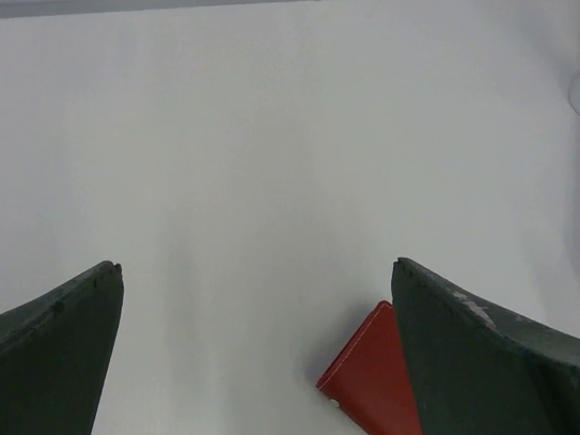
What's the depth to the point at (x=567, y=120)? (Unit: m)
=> 0.433m.
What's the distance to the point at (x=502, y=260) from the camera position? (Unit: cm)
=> 36.9cm.
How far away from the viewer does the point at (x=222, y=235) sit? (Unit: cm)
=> 35.2cm.
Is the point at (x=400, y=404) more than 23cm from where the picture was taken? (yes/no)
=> Yes.
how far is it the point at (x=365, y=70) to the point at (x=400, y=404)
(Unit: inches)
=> 11.4in.
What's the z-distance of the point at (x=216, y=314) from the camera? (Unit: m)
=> 0.327m.
